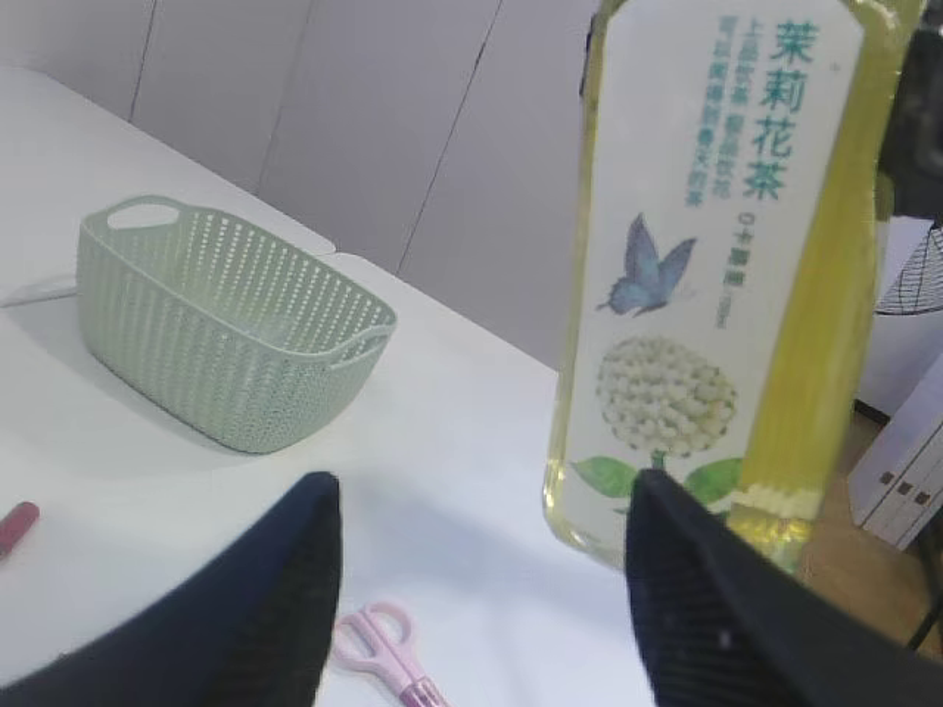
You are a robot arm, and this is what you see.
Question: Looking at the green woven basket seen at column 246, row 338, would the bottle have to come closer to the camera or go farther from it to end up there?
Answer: Farther.

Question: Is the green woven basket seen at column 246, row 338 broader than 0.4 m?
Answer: No.

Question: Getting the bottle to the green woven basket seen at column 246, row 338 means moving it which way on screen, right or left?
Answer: Left.

